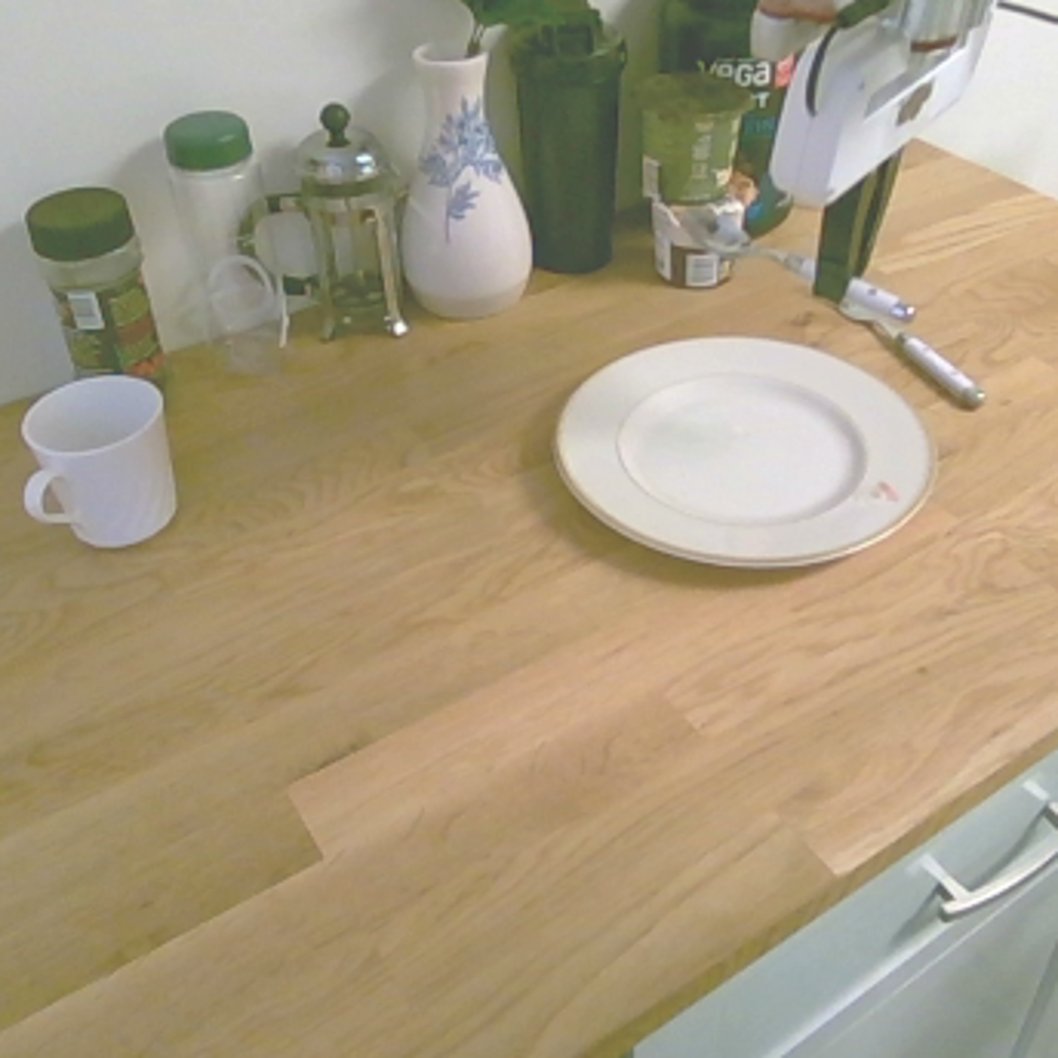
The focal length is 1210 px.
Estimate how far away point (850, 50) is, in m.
0.60
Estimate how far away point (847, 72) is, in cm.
60.1
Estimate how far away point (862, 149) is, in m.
0.65
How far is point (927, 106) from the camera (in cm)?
70.3
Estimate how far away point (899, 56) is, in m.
0.64
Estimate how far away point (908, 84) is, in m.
0.67
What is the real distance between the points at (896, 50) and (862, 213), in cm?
11.1
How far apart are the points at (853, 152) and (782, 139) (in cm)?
4.1
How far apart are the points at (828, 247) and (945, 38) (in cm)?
14.4
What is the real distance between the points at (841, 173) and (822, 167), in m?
0.02
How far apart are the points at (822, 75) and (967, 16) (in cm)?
9.1
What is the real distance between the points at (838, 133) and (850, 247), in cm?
13.2
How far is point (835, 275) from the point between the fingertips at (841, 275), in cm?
1.1
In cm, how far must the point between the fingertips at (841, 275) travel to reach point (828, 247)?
2.8
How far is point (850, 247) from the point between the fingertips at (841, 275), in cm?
3.4
